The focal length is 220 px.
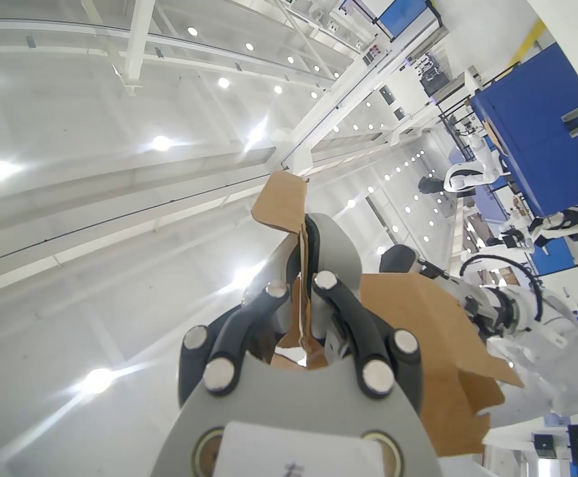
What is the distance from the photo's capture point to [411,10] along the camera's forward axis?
12.859 feet

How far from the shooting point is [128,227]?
10.668 ft

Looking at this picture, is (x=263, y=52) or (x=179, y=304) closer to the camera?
(x=179, y=304)

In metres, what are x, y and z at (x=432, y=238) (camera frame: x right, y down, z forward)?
(4.026, 0.354, 6.444)

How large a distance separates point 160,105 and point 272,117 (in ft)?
8.254

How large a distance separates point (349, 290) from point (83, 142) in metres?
4.328

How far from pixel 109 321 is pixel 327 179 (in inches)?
214.58

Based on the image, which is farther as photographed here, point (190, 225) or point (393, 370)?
point (190, 225)

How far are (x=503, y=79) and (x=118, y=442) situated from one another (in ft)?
16.677

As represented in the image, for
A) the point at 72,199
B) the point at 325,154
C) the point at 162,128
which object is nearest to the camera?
the point at 72,199

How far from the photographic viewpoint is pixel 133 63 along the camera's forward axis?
2819 millimetres

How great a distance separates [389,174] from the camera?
7.009 m

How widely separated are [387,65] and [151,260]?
5829 mm

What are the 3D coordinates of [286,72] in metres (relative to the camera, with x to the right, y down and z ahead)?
(-0.301, -3.963, 5.431)

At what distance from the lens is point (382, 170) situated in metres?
7.020

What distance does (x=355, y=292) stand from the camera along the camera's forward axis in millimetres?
94

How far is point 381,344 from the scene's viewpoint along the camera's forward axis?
0.212 feet

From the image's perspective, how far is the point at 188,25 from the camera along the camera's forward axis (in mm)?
3909

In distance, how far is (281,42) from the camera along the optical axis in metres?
5.512

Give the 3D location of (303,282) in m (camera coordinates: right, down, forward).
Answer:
(0.003, 0.027, 0.106)

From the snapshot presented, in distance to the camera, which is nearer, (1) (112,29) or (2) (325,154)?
(1) (112,29)

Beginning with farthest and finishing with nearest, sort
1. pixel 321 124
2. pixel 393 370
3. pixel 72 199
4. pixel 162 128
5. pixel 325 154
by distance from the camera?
pixel 325 154, pixel 321 124, pixel 162 128, pixel 72 199, pixel 393 370

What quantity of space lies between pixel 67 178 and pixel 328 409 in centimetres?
420.3
